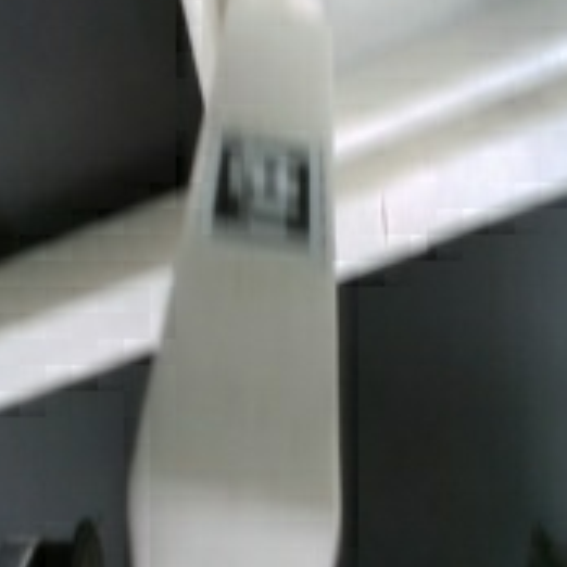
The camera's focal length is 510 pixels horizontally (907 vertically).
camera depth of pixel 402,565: 32.6 cm
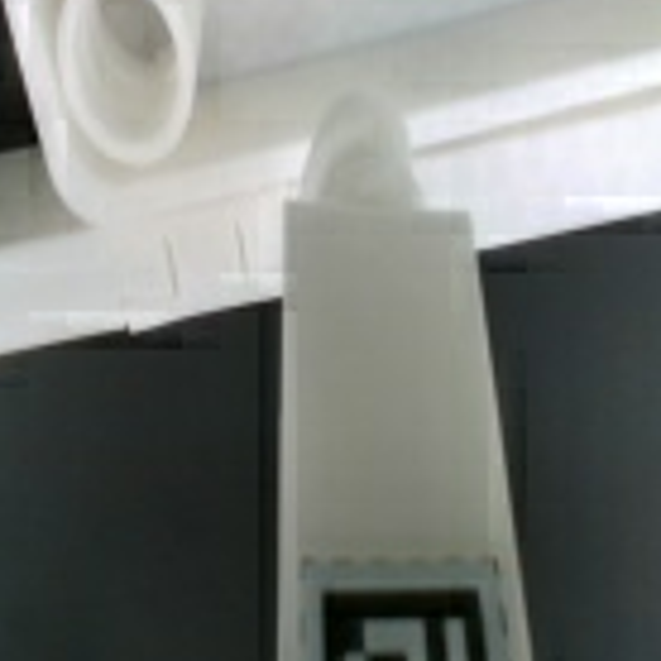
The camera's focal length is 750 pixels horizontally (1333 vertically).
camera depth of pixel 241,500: 29.3 cm
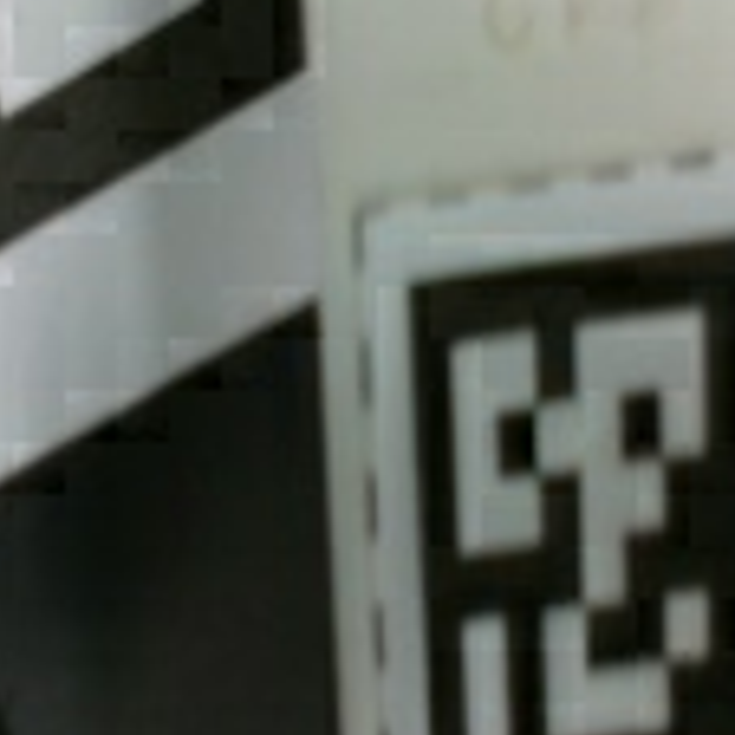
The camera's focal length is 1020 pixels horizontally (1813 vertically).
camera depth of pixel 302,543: 9.4 cm
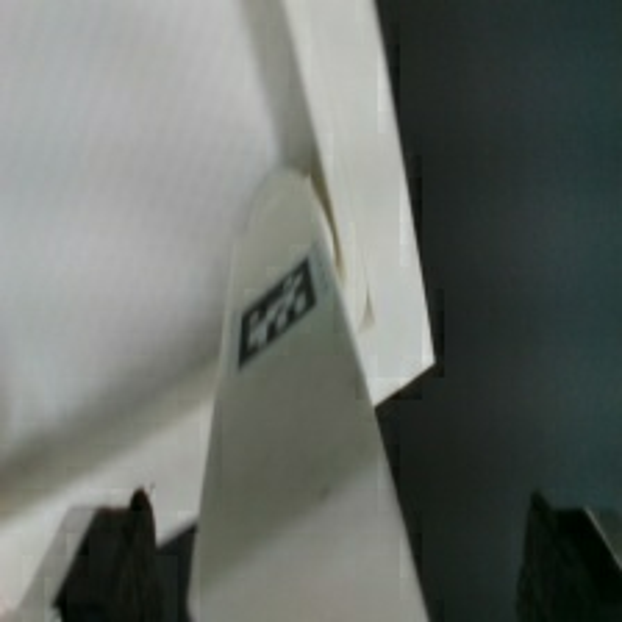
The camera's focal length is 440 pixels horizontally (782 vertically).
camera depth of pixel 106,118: 17.0 cm
